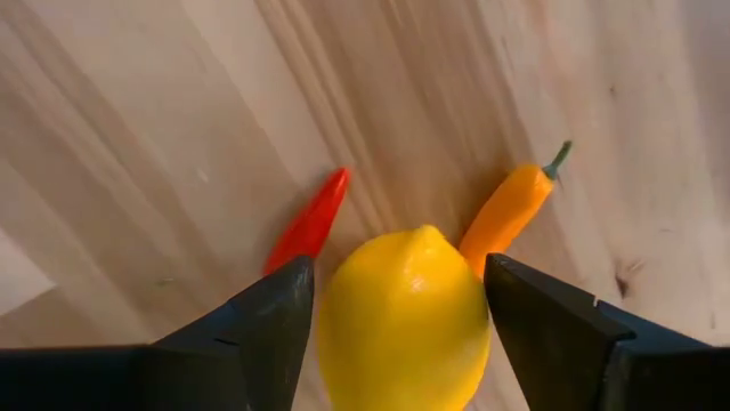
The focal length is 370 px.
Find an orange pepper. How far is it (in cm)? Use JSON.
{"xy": [509, 211], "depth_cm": 12.0}
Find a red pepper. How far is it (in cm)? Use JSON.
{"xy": [308, 223], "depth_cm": 11.8}
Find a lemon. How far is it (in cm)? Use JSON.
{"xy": [402, 314], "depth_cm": 9.3}
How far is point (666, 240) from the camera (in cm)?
14.3
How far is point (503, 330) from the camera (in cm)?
9.5
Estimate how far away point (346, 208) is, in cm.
12.5
